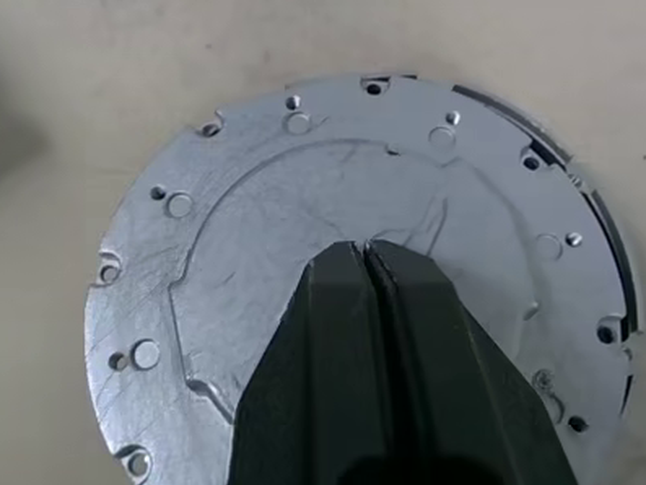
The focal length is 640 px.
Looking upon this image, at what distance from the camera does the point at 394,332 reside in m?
0.071

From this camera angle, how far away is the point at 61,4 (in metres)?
0.173

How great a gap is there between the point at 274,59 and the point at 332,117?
0.176ft

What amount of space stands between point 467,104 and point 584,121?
0.156 ft

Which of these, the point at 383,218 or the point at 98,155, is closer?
the point at 383,218

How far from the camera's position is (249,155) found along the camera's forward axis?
0.117 metres

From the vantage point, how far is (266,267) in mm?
110

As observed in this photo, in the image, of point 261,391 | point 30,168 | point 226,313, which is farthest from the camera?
point 30,168

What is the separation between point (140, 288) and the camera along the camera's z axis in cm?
11.3

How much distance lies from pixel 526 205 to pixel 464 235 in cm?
1.3

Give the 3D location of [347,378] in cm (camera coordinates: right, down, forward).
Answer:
(0.2, 1.3, 6.5)

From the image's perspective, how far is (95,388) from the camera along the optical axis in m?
0.108

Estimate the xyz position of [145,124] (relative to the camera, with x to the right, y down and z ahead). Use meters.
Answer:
(-0.045, -0.030, 0.160)

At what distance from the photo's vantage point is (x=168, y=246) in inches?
4.47

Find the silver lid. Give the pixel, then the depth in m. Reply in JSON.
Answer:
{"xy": [248, 223], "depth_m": 0.113}

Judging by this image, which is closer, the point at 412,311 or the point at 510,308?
the point at 412,311

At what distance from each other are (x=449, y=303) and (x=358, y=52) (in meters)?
0.106

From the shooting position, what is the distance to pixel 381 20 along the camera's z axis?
0.167 m
